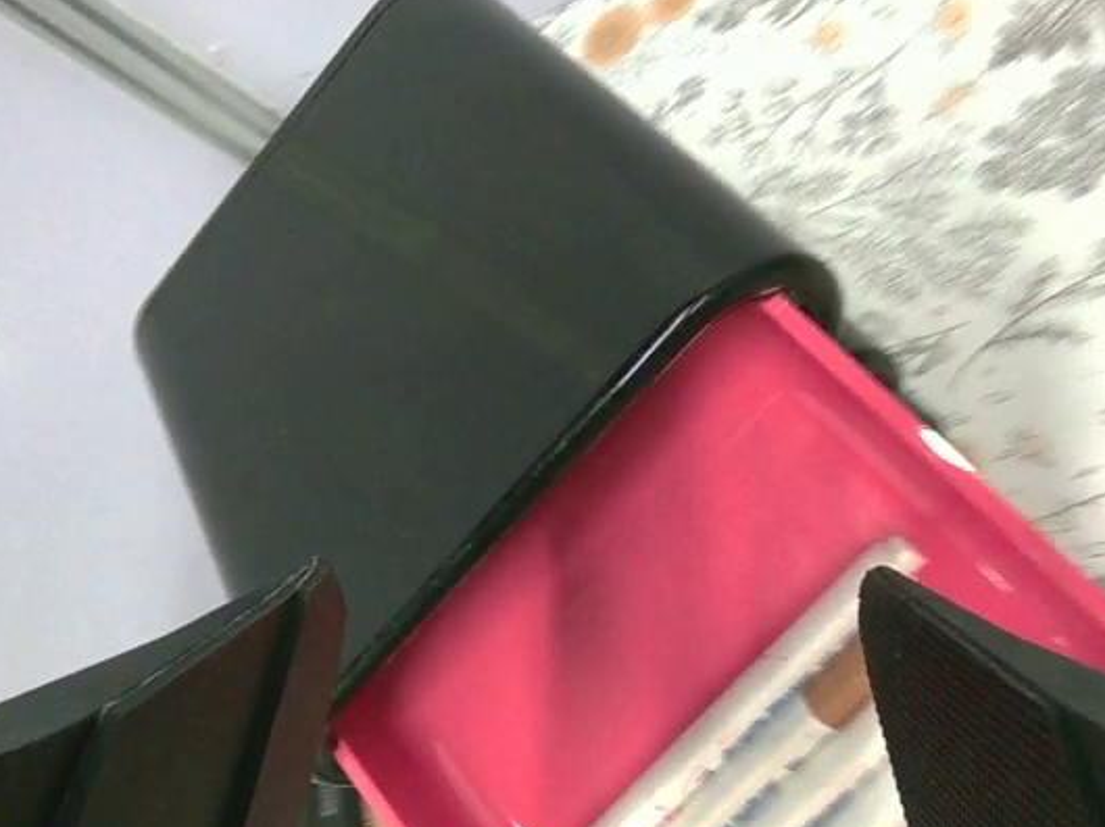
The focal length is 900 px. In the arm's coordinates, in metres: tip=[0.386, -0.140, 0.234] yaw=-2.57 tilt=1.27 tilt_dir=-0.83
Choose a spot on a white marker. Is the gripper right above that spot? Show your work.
White marker: pixel (822, 632)
Spot straight below the gripper: (784, 652)
Error right in the image ~ 0.011 m
Error up in the image ~ 0.005 m
Image right, in the arm's axes = (cos(yaw), sin(yaw)) = (cos(-2.57), sin(-2.57)) = (-0.841, -0.541)
Image up, in the arm's axes = (-sin(yaw), cos(yaw)) = (0.541, -0.841)
Move = error right * image right + error up * image up = 0.011 * (-0.841, -0.541) + 0.005 * (0.541, -0.841) = (-0.007, -0.010) m
Target = tip + move = (0.386, -0.140) + (-0.007, -0.010) = (0.379, -0.150) m
Distance to move = sqrt((-0.007)**2 + (-0.010)**2) = 0.012 m
Lined up (within 0.02 m)? 0.012 < 0.02, so yes
